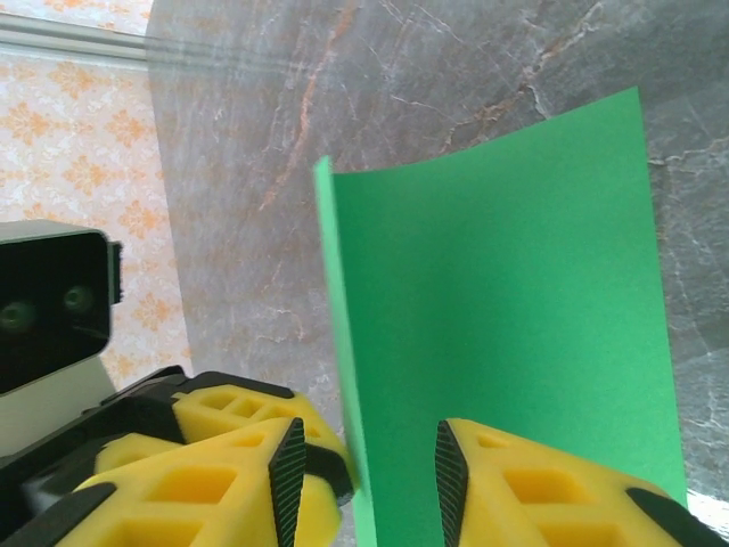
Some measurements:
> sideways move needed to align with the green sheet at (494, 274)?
Estimate: 4.2 centimeters right.
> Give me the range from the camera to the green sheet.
Maybe 15.0 centimeters.
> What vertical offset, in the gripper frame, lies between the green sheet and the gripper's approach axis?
That's 0.6 centimeters up, gripper frame.
